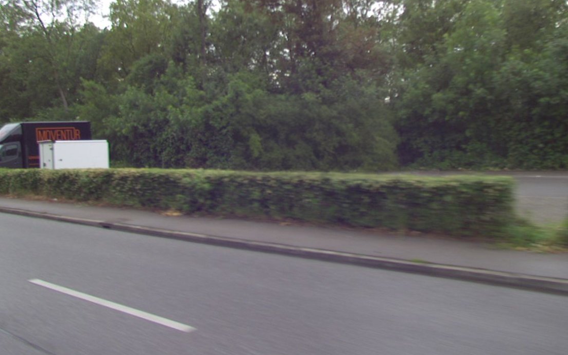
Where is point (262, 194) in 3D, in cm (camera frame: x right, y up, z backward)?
(-44, -32, -1016)

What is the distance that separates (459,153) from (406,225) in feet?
59.3

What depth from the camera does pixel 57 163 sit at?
2086 cm

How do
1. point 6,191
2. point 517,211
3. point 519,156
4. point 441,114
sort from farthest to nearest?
point 441,114 → point 519,156 → point 6,191 → point 517,211

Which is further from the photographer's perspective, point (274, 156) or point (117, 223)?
point (274, 156)

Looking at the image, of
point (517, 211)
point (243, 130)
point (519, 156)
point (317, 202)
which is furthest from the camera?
point (243, 130)

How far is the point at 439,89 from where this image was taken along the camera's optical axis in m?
26.1

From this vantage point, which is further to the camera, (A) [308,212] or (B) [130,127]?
(B) [130,127]

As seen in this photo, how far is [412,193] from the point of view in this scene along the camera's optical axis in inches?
325

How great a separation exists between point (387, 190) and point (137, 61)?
3873cm

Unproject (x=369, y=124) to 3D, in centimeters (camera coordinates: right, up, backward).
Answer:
(425, 256, -2573)

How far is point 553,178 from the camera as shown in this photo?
18.0 m

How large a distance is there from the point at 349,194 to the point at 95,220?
6155 millimetres

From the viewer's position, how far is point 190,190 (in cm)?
1174

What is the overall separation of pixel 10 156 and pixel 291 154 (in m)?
14.3

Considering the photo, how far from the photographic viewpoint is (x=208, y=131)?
1155 inches

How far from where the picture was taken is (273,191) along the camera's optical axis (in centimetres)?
999

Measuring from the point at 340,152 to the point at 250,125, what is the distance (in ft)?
19.9

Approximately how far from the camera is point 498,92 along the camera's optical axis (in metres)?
23.0

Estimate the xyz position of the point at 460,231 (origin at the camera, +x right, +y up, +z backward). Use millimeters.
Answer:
(2599, -781, -7823)

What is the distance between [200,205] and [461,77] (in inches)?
674

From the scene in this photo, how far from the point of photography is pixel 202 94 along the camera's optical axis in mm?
29620

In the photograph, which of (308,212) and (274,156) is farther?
(274,156)
